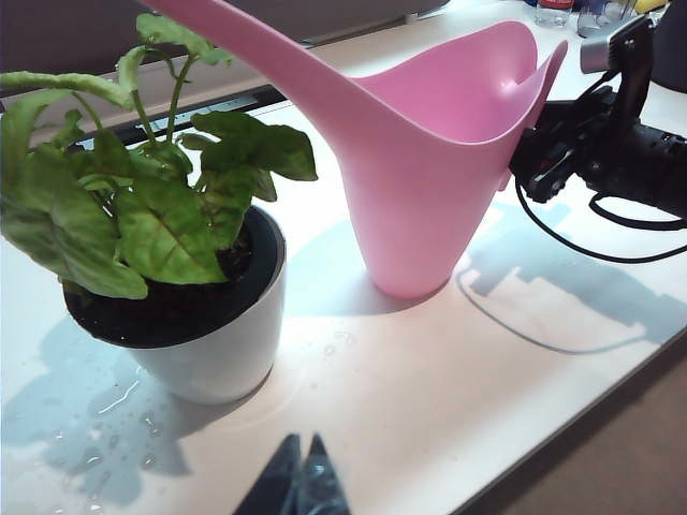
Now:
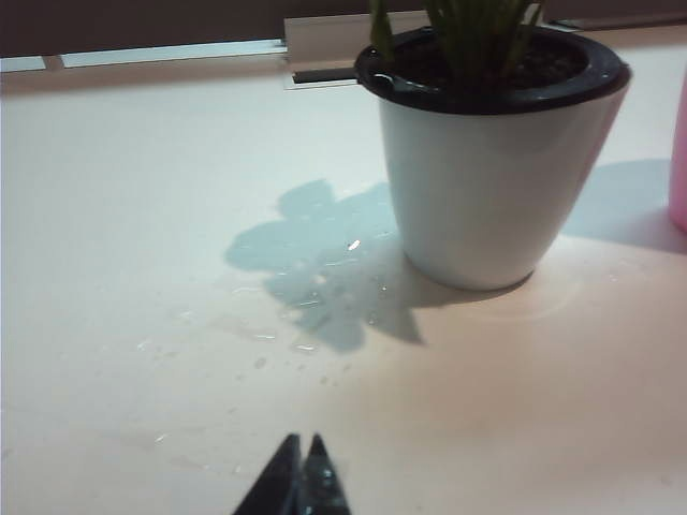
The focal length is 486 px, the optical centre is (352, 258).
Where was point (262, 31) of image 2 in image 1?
out of view
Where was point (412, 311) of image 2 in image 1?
[179, 442]
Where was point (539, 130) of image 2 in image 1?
[219, 336]
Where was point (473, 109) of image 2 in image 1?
[163, 341]
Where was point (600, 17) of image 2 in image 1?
[323, 32]
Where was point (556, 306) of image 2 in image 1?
[290, 397]
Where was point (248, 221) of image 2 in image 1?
[13, 384]
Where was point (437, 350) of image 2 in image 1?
[202, 475]
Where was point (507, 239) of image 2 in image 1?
[234, 377]
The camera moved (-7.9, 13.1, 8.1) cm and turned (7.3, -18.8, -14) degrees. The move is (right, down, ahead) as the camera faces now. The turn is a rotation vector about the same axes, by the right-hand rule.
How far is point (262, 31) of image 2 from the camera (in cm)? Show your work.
Match in image 1: out of view, so can't triangulate
Depth: about 69.5 cm
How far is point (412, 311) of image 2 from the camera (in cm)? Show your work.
Match in image 1: (179, 442)
Lens distortion: small
Corrected for the turn = (179, 442) rotated by (-7.3, 18.8, 14) degrees = (295, 471)
Parallax in y = 471 - 311 = 160 px
Pixels from centre = 471 - 258 = 213 px
Depth = (focal length * move down - pixels from centre * move ahead) / parallax = (486 * 13.1 - 213 * 8.1) / 160 = (6366.6 - 1725.3) / 160 = 4641.3 / 160 = 29.0 cm
